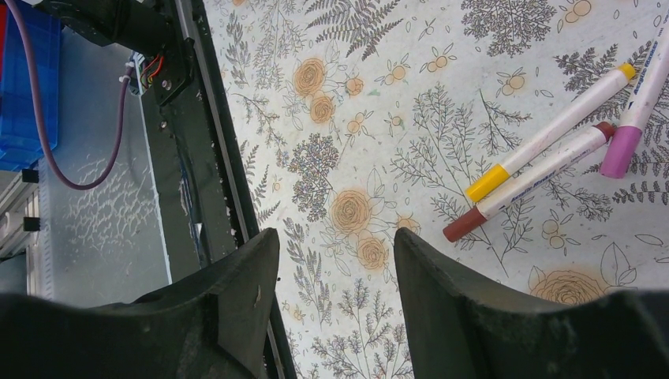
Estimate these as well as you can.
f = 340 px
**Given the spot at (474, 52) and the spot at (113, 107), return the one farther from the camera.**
Looks like the spot at (113, 107).

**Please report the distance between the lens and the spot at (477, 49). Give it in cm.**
Maybe 26.3 centimeters.

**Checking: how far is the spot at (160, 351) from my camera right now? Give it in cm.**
Estimated at 5.4 centimeters.

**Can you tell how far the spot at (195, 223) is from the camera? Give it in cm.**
41.3 centimeters.

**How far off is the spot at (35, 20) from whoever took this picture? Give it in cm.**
68.6 centimeters from the camera.

